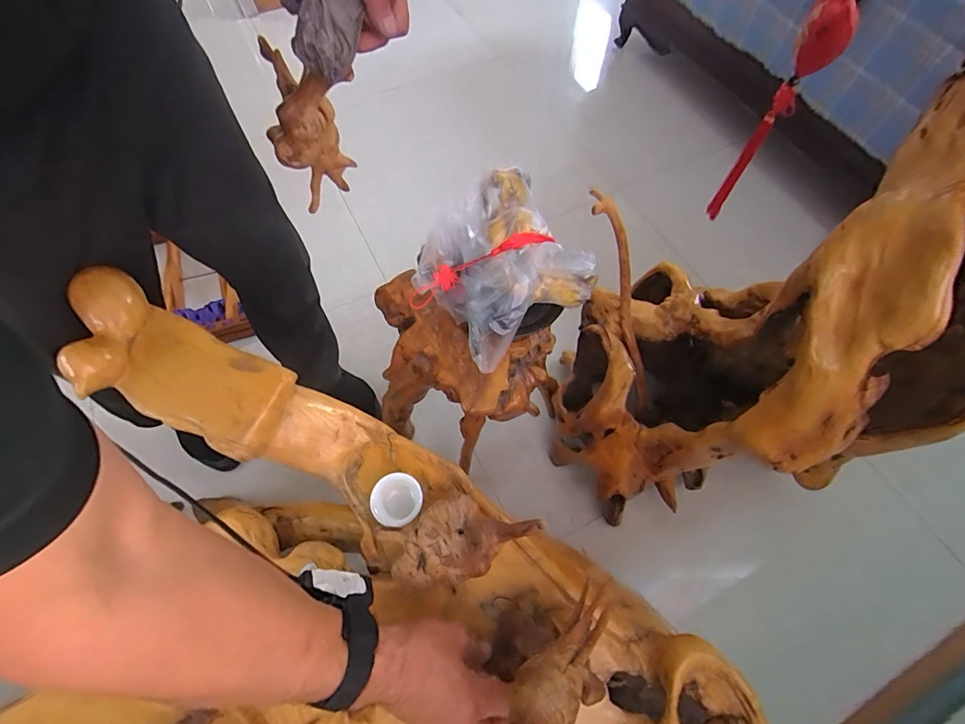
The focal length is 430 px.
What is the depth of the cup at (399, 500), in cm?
54.1
